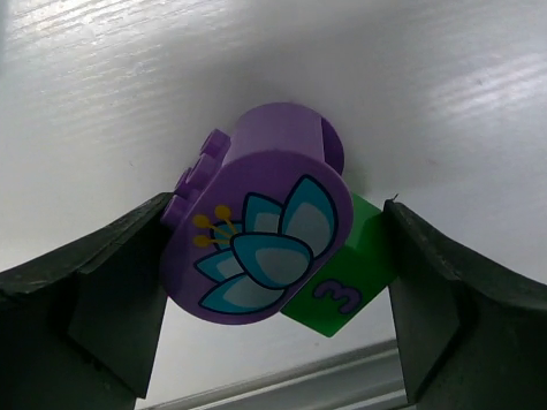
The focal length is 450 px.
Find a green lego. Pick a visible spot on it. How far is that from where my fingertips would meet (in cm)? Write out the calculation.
Where the fingertips would meet: pixel (279, 209), depth ≈ 14.9 cm
Green lego: pixel (339, 281), depth ≈ 12.7 cm
Ahead = object depth - fingertip depth = 12.7 - 14.9 = -2.2 cm
Right of the fingertips ≈ 1.8 cm
Down from the fingertips ≈ 1.8 cm
Total distance = √(ahead² + right² + down²) = √((-2.2)² + 1.8² + 1.8²) = 3.4 cm
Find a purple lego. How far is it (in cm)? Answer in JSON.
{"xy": [265, 225], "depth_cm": 11.3}
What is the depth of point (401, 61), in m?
0.146
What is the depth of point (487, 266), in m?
0.090
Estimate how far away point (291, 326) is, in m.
0.189
